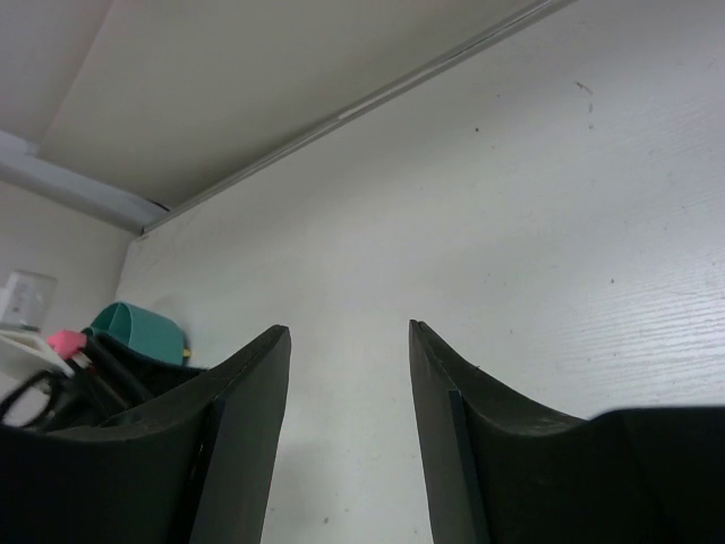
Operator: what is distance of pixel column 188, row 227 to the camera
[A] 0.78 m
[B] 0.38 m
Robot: [A] 0.78 m
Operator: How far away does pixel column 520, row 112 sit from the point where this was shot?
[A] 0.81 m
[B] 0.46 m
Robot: [B] 0.46 m
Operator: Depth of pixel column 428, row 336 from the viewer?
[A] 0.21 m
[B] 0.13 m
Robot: [B] 0.13 m
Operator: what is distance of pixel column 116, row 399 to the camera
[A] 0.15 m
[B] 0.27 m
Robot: [B] 0.27 m
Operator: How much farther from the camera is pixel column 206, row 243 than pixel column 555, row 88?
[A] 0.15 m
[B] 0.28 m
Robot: [B] 0.28 m
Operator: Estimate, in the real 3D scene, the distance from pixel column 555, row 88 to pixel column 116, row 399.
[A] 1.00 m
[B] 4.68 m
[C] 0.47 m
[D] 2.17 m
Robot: [C] 0.47 m
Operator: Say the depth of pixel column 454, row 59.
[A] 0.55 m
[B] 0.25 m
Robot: [A] 0.55 m
